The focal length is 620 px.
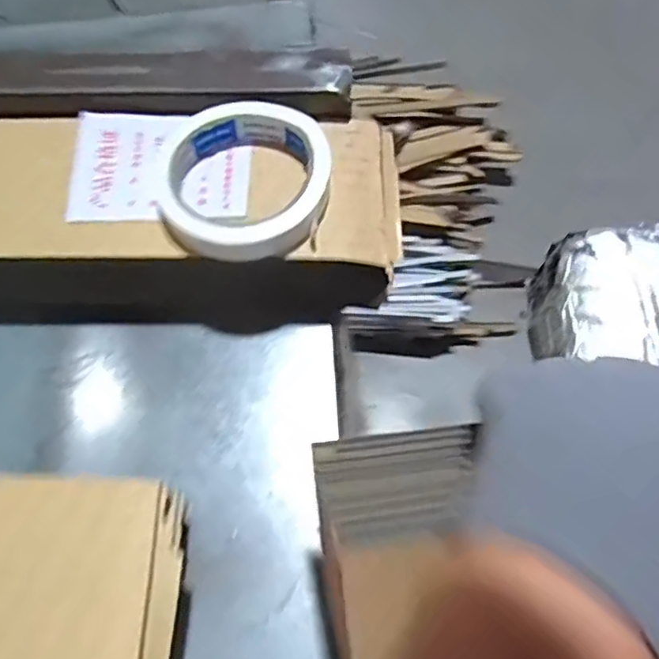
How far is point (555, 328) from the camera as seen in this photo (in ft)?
1.327

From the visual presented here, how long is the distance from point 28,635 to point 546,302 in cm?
35.0

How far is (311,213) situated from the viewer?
34.4 centimetres

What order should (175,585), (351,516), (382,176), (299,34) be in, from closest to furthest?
(351,516)
(175,585)
(382,176)
(299,34)

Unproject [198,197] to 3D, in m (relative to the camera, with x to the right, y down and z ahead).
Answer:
(-0.078, -0.079, 0.365)

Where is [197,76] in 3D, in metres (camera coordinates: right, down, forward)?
(-0.083, -0.160, 0.388)

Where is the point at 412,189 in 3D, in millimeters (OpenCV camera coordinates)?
(180, -302, 1328)

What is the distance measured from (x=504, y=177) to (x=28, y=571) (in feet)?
4.566

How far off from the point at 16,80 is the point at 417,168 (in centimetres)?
106.5

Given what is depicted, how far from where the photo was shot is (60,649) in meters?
0.273

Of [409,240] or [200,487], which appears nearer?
[200,487]

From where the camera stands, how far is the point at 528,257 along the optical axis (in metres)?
1.457

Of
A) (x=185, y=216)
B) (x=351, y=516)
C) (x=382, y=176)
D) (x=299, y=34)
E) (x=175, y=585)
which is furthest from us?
(x=299, y=34)

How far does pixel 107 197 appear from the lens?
36.5 cm

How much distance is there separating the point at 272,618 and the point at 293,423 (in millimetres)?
109

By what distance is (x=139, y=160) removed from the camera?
376 millimetres

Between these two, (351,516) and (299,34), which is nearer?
(351,516)

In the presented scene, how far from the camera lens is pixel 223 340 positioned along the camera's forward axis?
1.293 ft

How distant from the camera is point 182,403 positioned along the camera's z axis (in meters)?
0.371

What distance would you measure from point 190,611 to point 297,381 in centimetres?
14.2

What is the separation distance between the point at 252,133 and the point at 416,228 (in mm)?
970

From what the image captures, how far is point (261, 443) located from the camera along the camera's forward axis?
371 mm

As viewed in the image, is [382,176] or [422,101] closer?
[382,176]
